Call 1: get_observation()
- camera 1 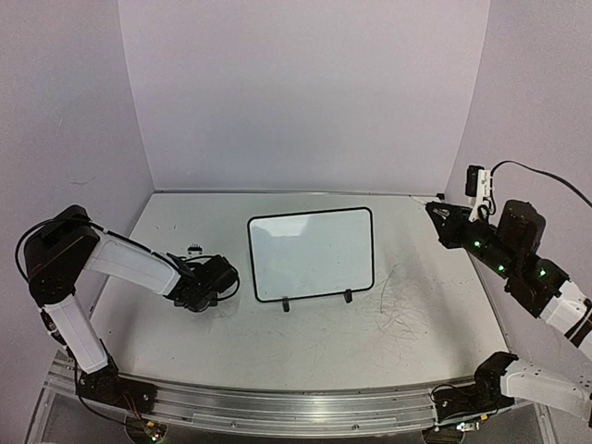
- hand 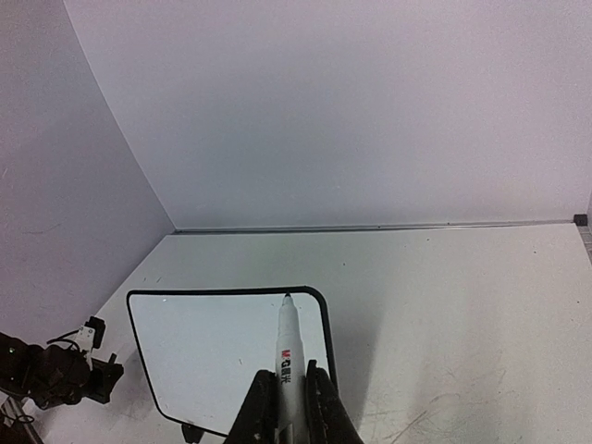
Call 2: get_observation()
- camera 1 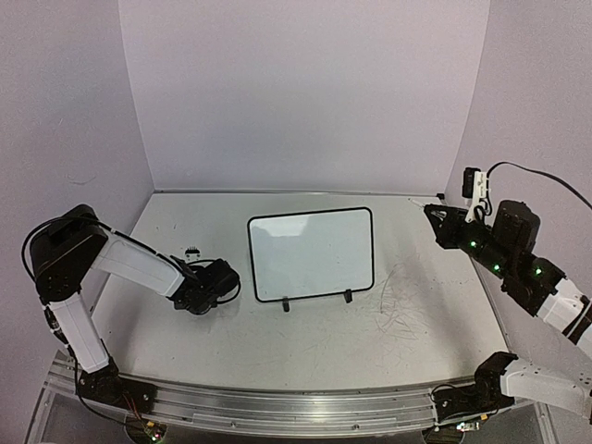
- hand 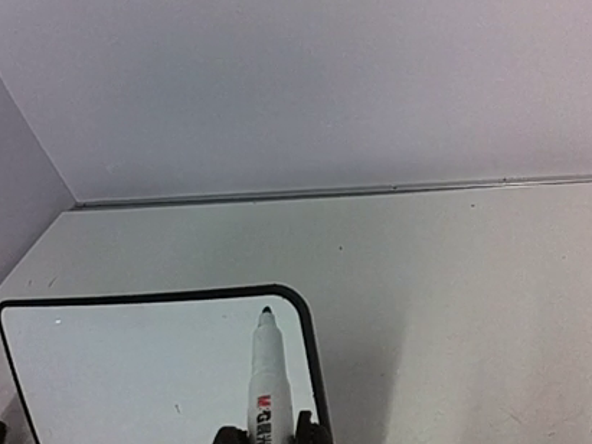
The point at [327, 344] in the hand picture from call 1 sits 28.9 cm from the camera.
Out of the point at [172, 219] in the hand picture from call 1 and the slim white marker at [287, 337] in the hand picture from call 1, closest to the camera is the slim white marker at [287, 337] in the hand picture from call 1.
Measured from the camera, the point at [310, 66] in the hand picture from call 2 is 60.5 cm away.
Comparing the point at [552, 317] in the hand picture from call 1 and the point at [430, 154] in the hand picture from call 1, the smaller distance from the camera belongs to the point at [552, 317] in the hand picture from call 1.
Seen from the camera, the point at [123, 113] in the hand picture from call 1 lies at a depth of 81.4 cm.
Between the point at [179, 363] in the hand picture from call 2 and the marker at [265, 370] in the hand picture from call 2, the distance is 22.7 cm.
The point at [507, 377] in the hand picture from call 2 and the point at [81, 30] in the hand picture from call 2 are 74.0 cm apart.
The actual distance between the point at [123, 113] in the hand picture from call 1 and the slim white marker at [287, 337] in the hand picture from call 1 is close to 93.2 cm.
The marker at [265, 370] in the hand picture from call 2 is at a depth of 11.1 cm.
